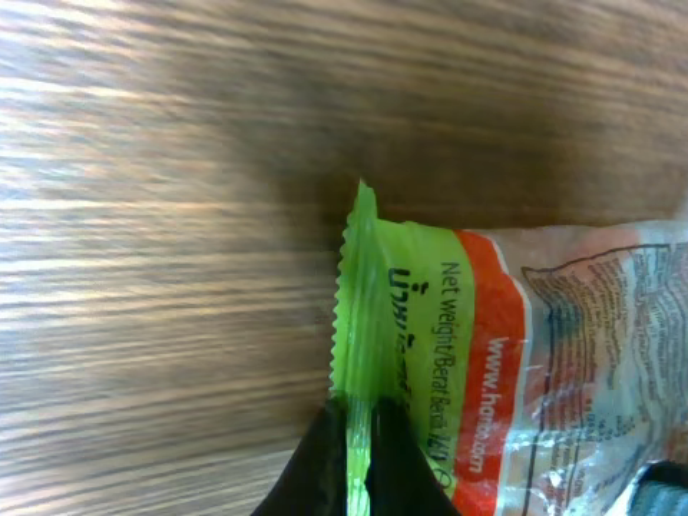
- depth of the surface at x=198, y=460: 89 mm
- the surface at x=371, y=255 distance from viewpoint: 78 mm
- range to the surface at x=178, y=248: 73 mm
